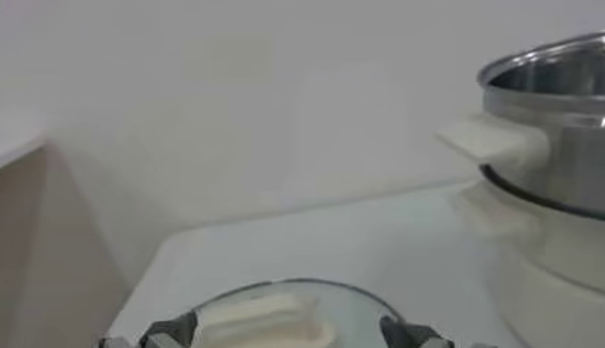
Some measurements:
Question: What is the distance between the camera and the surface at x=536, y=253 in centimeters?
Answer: 33.6

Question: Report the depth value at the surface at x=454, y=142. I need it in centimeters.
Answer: 33.3

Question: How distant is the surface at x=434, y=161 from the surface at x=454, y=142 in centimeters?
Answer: 42.0

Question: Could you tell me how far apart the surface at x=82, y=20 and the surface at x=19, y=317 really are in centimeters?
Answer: 56.5

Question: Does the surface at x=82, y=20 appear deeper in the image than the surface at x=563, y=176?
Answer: yes

